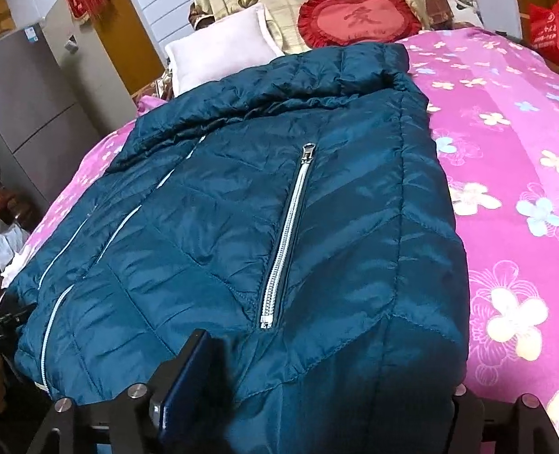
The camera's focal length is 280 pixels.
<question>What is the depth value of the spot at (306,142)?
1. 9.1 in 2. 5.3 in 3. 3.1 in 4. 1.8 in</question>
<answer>1</answer>
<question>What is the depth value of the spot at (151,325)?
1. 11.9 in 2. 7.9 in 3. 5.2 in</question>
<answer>3</answer>
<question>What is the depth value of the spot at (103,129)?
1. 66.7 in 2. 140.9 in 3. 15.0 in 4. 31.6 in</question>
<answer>1</answer>
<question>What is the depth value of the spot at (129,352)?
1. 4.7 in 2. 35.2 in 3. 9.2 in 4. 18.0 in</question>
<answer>1</answer>
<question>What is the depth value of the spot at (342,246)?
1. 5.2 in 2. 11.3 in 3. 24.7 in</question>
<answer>1</answer>
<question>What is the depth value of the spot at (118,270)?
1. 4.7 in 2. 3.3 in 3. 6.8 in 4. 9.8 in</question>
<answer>3</answer>
